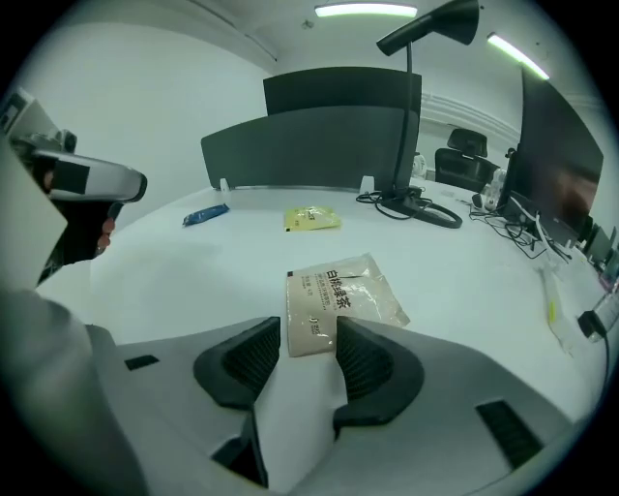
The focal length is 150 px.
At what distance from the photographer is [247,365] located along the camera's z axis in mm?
64

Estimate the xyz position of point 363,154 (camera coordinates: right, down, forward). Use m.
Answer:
(0.153, -0.252, 0.358)

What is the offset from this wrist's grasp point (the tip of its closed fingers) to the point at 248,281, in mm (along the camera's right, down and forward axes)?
(-61, -11, 49)

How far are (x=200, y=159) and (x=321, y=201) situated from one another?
5.141ft

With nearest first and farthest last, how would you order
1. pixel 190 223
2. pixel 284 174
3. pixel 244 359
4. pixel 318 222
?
pixel 244 359, pixel 318 222, pixel 190 223, pixel 284 174

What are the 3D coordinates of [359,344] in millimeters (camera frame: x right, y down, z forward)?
(30, 59, 75)

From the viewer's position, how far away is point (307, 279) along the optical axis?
15.2 cm

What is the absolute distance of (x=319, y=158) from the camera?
15.91 inches

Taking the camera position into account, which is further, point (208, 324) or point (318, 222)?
point (318, 222)

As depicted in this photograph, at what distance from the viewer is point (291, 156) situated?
0.425 meters

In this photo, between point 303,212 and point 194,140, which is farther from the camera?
point 194,140

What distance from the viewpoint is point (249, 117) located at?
5.092ft

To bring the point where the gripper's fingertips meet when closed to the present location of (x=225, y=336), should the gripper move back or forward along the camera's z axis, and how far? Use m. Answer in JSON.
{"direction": "back", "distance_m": 0.040}

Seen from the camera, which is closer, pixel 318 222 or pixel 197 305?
pixel 197 305

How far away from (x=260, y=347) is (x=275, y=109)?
2.420 feet

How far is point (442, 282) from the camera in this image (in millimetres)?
133

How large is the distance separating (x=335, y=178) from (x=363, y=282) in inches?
14.69

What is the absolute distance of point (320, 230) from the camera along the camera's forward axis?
243mm

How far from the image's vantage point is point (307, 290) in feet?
0.461

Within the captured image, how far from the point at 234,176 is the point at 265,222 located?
0.409 metres

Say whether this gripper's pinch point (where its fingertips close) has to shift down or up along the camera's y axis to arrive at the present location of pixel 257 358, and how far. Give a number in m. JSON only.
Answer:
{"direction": "down", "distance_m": 0.019}

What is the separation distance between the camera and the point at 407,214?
0.282 m

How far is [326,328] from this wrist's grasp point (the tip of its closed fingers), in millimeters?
30

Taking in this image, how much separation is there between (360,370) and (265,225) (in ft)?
0.836

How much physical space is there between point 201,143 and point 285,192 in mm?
481

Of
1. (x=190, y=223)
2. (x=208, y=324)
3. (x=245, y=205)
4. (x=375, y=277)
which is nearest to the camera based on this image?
(x=208, y=324)

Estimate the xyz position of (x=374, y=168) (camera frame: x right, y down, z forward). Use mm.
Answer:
(189, -218, 369)
